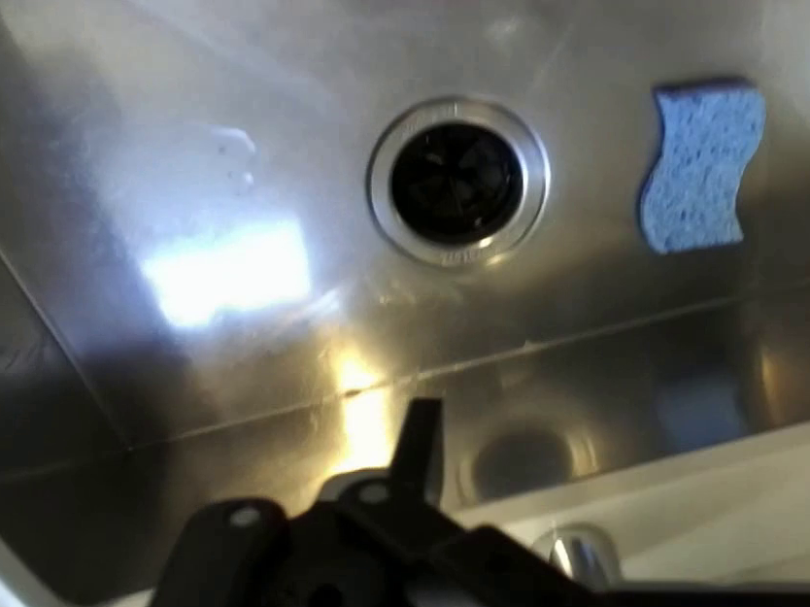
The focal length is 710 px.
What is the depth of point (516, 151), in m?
0.459
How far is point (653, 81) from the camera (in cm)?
44.5
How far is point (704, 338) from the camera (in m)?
0.526
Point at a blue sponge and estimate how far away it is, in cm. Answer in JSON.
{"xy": [712, 110], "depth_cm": 44.3}
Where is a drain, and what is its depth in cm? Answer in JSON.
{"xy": [457, 171], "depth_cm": 46.3}
